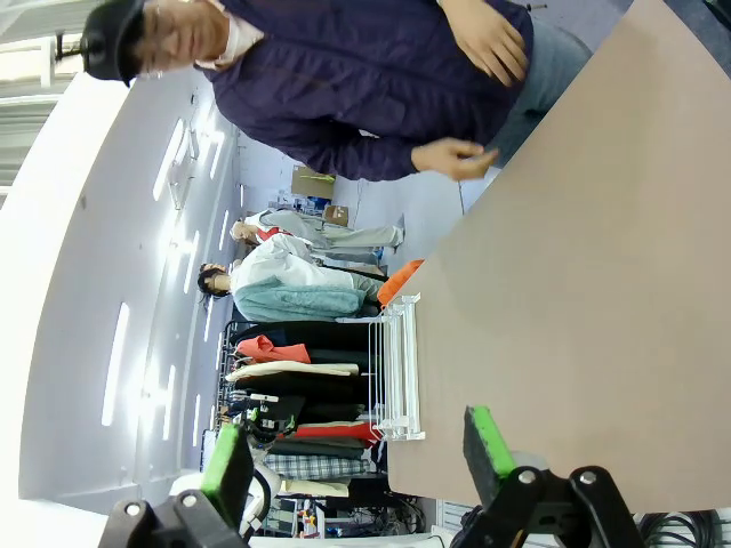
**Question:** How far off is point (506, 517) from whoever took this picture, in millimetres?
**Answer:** Approximately 83 millimetres.

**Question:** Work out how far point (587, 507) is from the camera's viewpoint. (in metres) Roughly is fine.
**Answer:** Approximately 0.08 metres.

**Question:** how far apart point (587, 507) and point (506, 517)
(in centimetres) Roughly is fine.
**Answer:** Approximately 2 centimetres.

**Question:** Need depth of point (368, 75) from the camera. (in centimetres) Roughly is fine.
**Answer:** Approximately 62 centimetres.

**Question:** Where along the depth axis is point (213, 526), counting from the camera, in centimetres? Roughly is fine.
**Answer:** Approximately 8 centimetres.

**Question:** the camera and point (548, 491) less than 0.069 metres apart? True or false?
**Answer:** False.

